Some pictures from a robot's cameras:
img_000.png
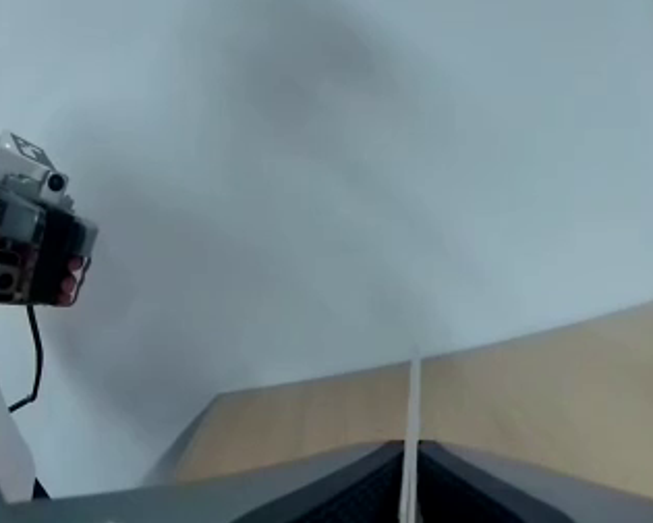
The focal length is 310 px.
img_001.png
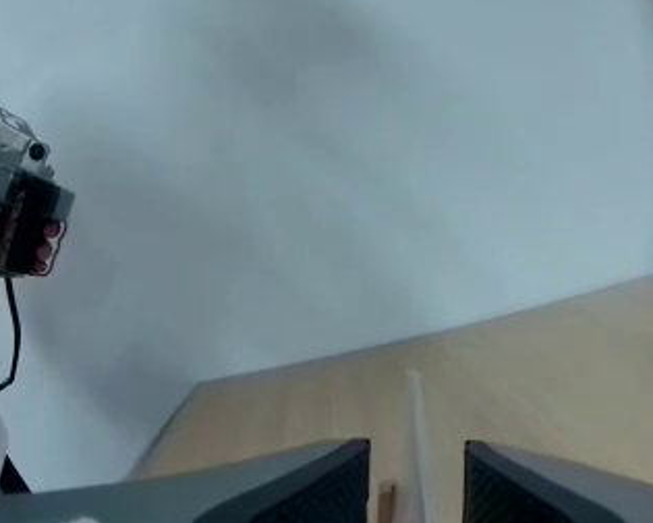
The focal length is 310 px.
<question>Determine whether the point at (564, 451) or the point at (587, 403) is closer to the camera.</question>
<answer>The point at (564, 451).</answer>
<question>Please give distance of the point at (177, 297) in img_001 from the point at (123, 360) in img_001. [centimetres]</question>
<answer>15.9 cm.</answer>
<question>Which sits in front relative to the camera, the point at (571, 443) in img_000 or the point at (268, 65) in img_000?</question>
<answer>The point at (571, 443) in img_000.</answer>
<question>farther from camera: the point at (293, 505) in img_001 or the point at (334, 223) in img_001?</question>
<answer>The point at (334, 223) in img_001.</answer>
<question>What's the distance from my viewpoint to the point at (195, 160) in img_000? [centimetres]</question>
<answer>46.9 cm.</answer>
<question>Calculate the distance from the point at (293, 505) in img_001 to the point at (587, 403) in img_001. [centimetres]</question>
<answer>34.2 cm.</answer>
